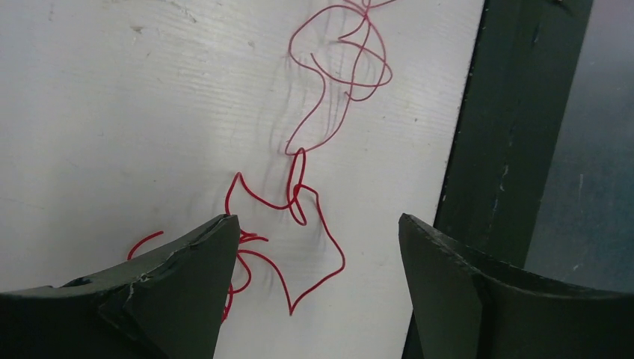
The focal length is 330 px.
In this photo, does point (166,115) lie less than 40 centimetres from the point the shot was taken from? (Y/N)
Y
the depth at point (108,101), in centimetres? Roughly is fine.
About 17 centimetres
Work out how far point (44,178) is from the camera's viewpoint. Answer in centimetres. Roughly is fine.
About 17 centimetres
